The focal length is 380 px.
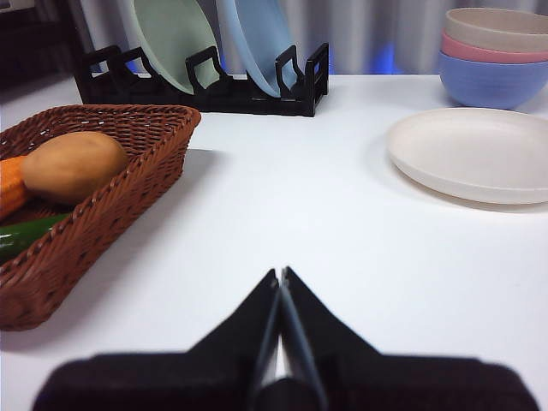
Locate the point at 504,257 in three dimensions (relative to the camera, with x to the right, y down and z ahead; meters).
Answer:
(0.167, 0.040, 0.290)

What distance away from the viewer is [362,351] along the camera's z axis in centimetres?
7.9

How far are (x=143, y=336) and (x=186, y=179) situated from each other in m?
0.208

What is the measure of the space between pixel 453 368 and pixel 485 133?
1.532ft

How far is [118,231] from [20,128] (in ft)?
0.597

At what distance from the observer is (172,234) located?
33.8 centimetres

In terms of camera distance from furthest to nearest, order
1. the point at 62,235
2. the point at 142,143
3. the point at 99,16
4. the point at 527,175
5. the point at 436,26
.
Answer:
the point at 99,16, the point at 436,26, the point at 142,143, the point at 527,175, the point at 62,235

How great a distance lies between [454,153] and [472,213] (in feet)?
0.359

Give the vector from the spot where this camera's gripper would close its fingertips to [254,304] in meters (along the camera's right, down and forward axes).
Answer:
(-0.008, -0.003, -0.022)

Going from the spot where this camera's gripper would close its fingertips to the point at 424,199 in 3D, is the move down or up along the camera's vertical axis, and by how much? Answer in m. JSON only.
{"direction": "up", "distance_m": 0.035}

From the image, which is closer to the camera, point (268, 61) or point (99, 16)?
point (268, 61)

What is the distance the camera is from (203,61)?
0.608m

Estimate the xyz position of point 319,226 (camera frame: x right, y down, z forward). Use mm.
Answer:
(34, 19, 336)

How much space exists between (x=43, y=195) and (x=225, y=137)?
24.1 cm

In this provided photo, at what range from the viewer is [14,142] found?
0.390 meters

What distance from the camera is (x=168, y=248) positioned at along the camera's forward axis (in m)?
0.321

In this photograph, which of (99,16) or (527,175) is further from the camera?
(99,16)

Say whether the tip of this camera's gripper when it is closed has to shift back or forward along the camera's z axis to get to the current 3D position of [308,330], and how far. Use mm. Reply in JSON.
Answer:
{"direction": "back", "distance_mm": 34}

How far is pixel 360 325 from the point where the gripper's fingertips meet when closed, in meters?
0.140

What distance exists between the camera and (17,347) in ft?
0.803

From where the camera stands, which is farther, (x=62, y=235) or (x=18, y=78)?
(x=18, y=78)

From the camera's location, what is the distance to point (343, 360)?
5.8 cm

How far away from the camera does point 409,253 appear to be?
11.79 inches

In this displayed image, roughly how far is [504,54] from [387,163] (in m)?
0.198

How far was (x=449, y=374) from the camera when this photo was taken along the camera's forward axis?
55 mm

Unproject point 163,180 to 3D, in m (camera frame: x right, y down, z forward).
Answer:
(-0.114, -0.024, 0.378)

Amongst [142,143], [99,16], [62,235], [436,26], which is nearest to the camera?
[62,235]
